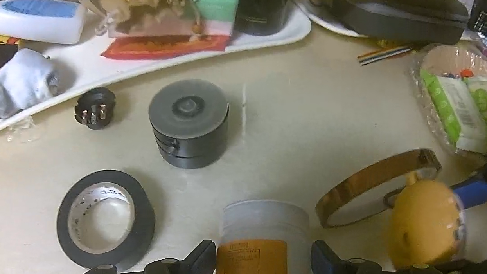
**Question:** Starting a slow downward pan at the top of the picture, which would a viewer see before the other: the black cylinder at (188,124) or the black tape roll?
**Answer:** the black cylinder

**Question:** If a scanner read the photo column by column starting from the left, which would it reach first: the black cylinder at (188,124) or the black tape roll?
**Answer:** the black tape roll

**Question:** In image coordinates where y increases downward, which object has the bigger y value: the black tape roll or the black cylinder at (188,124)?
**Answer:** the black tape roll

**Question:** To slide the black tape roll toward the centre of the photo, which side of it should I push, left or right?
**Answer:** left

